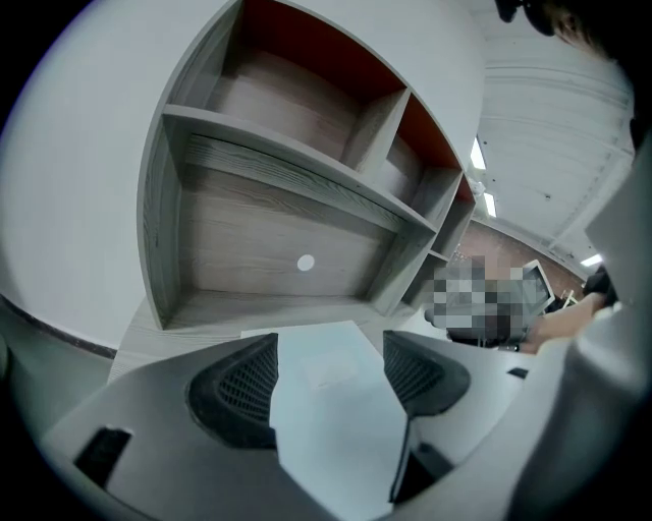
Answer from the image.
Looking at this photo, is pixel x=310, y=246 or pixel x=403, y=326 farther from where the picture was taken?

Pixel x=403, y=326.

Of pixel x=295, y=298 and pixel x=216, y=188, which is a longer way from the camera?

Pixel x=295, y=298.

What distance separates pixel x=330, y=170 from the camera? Roughly is fine.

221 mm.

I want to know how far pixel x=307, y=391 is from the camera. Roughly is fine.

169 mm.

Distance of pixel x=211, y=154 from the lens? Roughly is fine.

200 mm.

